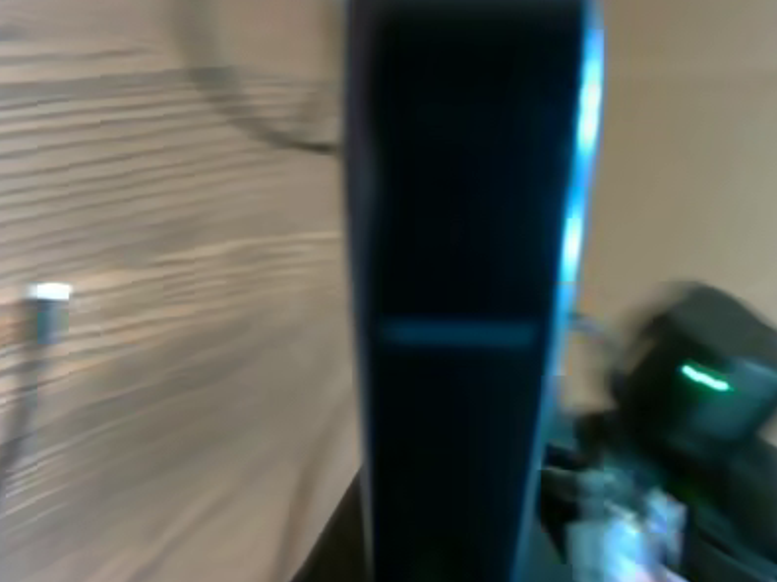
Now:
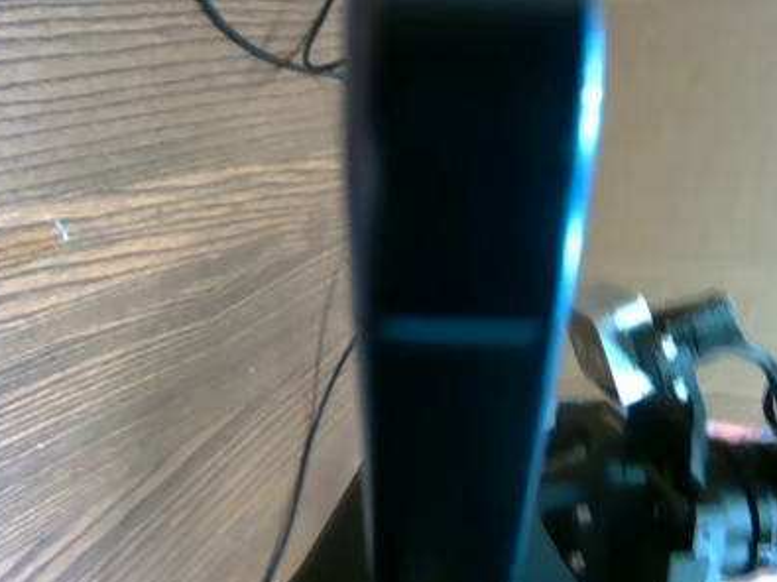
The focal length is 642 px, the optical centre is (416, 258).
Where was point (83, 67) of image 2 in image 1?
[105, 152]
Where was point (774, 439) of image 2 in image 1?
moved
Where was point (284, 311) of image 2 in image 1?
[284, 377]
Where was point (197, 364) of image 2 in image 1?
[199, 431]
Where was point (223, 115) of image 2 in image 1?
[232, 191]
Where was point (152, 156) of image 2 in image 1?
[164, 232]
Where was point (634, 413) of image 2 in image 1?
moved
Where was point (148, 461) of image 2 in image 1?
[147, 527]
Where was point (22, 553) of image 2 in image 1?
out of view
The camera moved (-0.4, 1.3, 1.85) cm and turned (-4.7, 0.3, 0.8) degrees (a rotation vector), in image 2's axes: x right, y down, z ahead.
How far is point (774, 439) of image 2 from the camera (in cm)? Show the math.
In image 1: it moved, so can't triangulate
Depth: about 28.9 cm
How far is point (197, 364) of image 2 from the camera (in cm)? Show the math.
In image 1: (199, 431)
Lens distortion: small
Without the rotation = (199, 431) rotated by (4.7, -0.3, -0.8) degrees = (201, 379)
Parallax in y = 379 - 364 = 15 px
Pixels from centre = 379 - 258 = 121 px
Depth = (focal length * move down - pixels from centre * move ahead) / parallax = (642 * 1.3 - 121 * 1.85) / 15 = (834.6 - 223.85) / 15 = 610.75 / 15 = 40.7 cm
